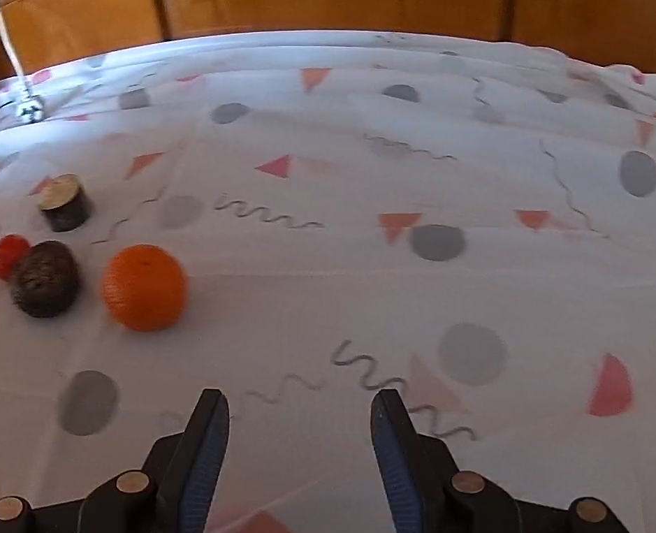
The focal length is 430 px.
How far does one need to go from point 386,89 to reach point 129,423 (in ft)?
0.973

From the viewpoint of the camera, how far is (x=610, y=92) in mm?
351

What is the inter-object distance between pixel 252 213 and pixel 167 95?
173 millimetres

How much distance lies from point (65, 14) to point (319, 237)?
462mm

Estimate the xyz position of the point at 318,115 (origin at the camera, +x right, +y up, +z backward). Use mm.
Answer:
(-6, 116, -316)

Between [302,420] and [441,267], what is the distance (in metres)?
0.102

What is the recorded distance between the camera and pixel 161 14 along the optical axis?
1.332ft

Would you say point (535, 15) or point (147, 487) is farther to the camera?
point (535, 15)

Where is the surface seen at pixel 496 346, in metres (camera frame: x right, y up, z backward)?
(0.073, -0.033, -0.173)

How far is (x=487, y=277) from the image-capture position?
0.660 feet

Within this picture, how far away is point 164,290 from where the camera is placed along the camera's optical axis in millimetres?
169

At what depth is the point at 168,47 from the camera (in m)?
0.414

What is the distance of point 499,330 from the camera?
0.587 feet

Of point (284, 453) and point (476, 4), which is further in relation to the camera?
point (476, 4)

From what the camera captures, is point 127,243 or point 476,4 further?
point 476,4

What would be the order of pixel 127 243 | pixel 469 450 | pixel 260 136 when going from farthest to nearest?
pixel 260 136, pixel 127 243, pixel 469 450

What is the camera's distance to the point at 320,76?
31.9cm

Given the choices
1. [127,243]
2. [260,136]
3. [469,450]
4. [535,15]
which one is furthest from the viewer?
[535,15]

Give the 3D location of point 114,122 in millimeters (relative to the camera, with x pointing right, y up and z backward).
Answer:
(-181, 126, -323)

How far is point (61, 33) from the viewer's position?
405 mm

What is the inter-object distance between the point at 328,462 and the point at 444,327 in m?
0.078

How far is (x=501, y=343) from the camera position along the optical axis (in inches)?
6.85
